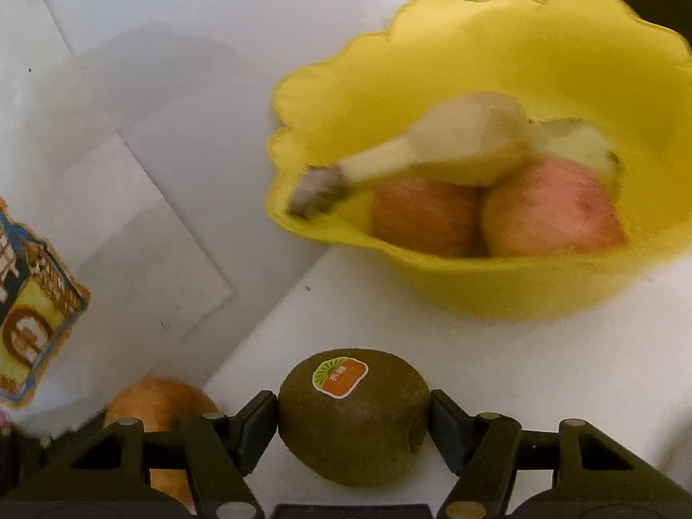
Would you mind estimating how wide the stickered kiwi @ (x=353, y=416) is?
5.1 cm

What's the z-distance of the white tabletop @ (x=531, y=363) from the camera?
16.3 cm

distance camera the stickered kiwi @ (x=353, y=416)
11.8 cm

